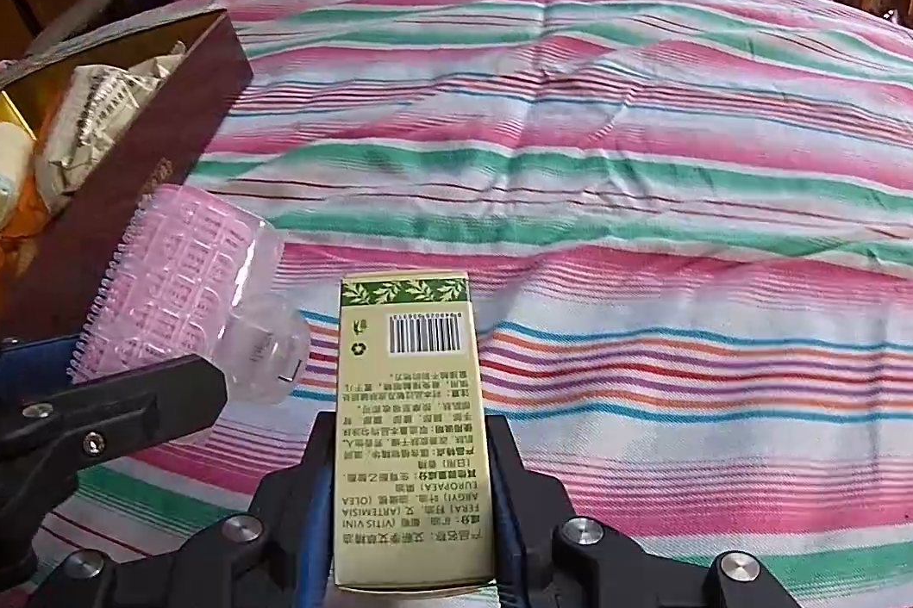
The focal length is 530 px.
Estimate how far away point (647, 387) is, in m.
0.160
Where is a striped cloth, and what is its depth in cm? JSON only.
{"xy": [713, 220], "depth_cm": 20.0}
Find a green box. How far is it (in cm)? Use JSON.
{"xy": [409, 426], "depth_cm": 10.1}
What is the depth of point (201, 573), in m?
0.065
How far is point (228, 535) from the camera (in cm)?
7.5
